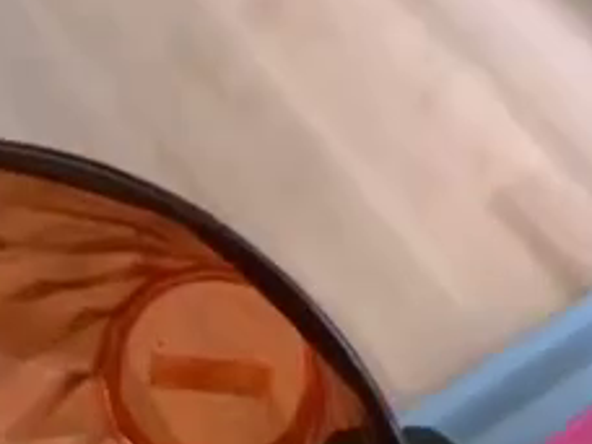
<question>Quick one: how much further out is the surface at 190,131 than the surface at 582,395 (centimetres)?</question>
<answer>about 7.6 centimeters</answer>
<question>Quick one: how much further out is the surface at 515,37 than the surface at 458,279 (centimetres)?</question>
<answer>about 7.1 centimeters</answer>
<question>Quick one: how much further out is the surface at 115,112 than the surface at 434,424 (centimetres)?</question>
<answer>about 10.6 centimeters</answer>
<question>Find the distance between the surface at 582,395 and the surface at 434,424. Measure in centimetres.</question>
<answer>about 7.1 centimeters</answer>
<question>Checking: how far is the surface at 437,201 from my camera right now (centimetres)?</question>
<answer>about 40.0 centimeters</answer>
<question>How far off is the surface at 115,112 from the surface at 437,201 (centimetres)?</question>
<answer>about 16.5 centimeters</answer>
<question>how far the surface at 190,131 from the surface at 458,279
Measure in centimetres.</question>
<answer>about 15.0 centimeters</answer>
